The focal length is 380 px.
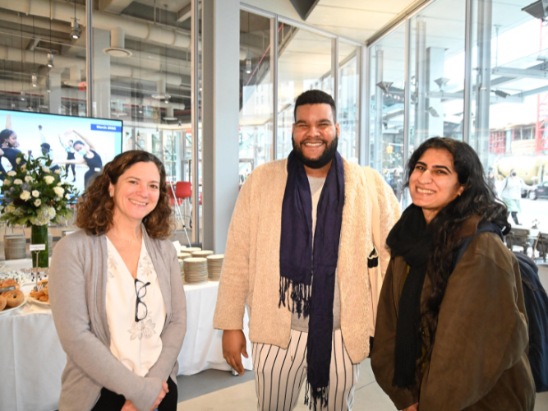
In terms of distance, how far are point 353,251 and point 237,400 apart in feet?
5.71

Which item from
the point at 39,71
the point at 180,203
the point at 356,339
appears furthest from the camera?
the point at 180,203

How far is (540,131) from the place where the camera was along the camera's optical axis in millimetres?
3961

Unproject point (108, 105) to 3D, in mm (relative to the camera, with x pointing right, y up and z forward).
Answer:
(-1923, 1158, 4453)

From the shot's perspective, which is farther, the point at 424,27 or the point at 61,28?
the point at 424,27

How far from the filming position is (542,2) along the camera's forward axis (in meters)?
3.70

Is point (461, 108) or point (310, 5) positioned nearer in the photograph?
point (461, 108)

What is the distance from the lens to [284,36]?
6.29 metres

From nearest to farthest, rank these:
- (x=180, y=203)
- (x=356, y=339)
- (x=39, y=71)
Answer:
1. (x=356, y=339)
2. (x=39, y=71)
3. (x=180, y=203)

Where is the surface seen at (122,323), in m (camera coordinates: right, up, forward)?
(-0.54, -0.42, 1.36)

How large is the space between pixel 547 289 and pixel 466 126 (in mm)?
2456

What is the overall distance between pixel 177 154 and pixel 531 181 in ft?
13.9

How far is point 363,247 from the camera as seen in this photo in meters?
1.49

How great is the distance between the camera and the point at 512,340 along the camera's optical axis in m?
1.02

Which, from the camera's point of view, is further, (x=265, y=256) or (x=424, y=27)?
(x=424, y=27)

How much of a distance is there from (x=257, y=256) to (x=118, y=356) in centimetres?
62

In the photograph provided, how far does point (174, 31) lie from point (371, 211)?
4451mm

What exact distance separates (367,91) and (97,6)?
4729 millimetres

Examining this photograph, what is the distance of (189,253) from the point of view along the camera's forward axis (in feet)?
10.2

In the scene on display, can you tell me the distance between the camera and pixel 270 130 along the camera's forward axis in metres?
6.20

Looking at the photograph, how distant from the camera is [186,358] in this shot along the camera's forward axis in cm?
287

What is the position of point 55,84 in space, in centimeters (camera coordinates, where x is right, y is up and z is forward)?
(-239, 133, 421)

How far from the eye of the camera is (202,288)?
2.79 metres
